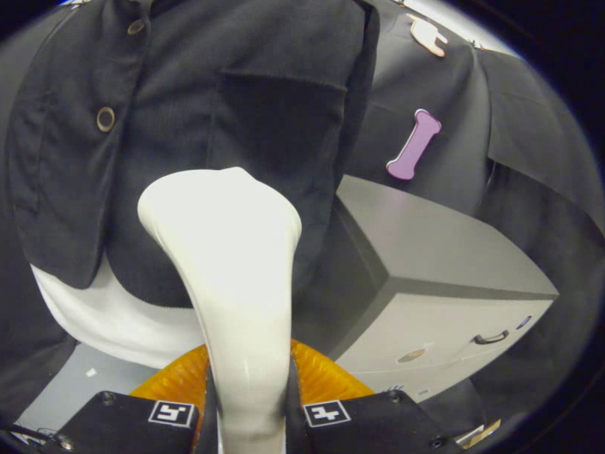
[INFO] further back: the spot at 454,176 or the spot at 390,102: spot at 454,176
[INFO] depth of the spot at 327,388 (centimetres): 8
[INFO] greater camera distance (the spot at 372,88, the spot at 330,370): spot at 372,88
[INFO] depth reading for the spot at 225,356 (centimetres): 9
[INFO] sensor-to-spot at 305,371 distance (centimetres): 10
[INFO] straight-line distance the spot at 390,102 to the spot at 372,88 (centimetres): 7
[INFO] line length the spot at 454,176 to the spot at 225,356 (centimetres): 90
